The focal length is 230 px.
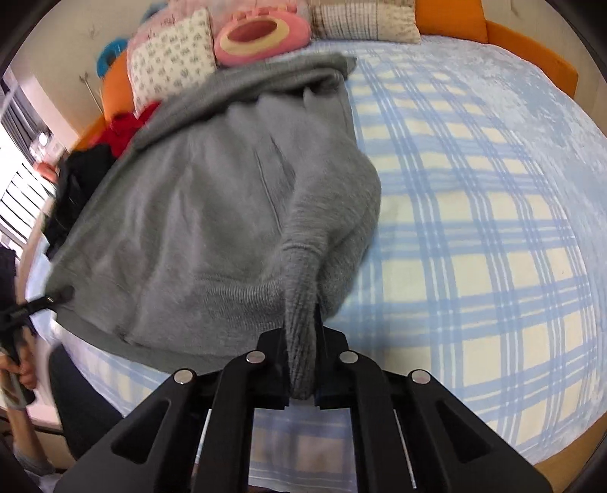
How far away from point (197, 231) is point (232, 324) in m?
0.090

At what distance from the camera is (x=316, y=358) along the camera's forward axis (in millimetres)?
86

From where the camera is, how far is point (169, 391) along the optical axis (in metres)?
0.056

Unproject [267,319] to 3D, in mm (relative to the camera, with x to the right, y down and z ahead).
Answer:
(-22, 43, 142)

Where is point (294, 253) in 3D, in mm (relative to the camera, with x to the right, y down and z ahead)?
(-4, 0, 113)

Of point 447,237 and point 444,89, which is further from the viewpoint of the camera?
point 444,89

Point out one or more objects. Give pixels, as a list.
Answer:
- window (14, 159)

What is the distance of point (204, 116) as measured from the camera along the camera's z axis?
0.311m

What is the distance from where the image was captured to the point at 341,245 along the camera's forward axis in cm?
13.7

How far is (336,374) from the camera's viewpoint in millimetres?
74

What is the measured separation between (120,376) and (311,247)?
9.95 inches

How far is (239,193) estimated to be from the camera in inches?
7.96

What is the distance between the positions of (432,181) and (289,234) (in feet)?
0.446

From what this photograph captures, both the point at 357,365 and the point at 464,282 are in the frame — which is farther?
the point at 464,282

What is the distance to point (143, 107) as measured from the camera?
62.2 cm

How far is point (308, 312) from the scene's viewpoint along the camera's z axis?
97 millimetres

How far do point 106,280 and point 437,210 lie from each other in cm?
33.5

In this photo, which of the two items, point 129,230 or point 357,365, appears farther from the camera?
point 129,230
